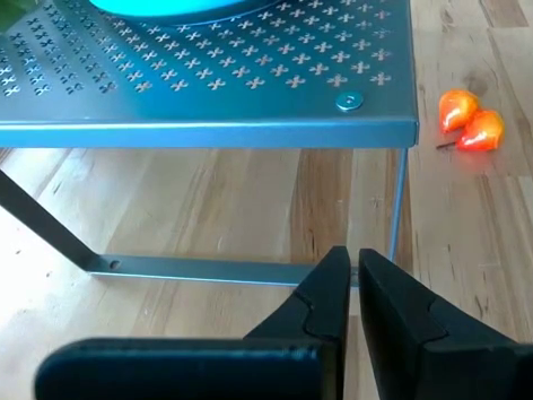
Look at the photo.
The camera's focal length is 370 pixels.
[request] Does the small orange fruit located at (x=459, y=101) stretch wider than 5 centimetres? Format: JSON
[reply] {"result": false}
